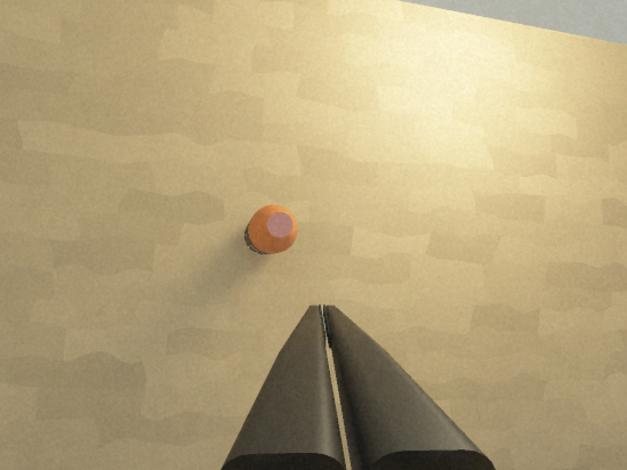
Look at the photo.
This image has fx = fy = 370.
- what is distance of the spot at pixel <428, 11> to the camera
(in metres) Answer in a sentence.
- The depth of the spot at pixel <428, 11> is 0.745 m.
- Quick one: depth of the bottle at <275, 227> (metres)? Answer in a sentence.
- The depth of the bottle at <275, 227> is 0.436 m.
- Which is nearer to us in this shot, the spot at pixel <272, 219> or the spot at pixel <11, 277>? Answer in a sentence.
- Comparing the spot at pixel <272, 219> with the spot at pixel <11, 277>, the nearer to the camera is the spot at pixel <272, 219>.
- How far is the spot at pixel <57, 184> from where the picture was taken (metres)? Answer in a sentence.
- From where the picture was taken, the spot at pixel <57, 184> is about 0.573 m away.
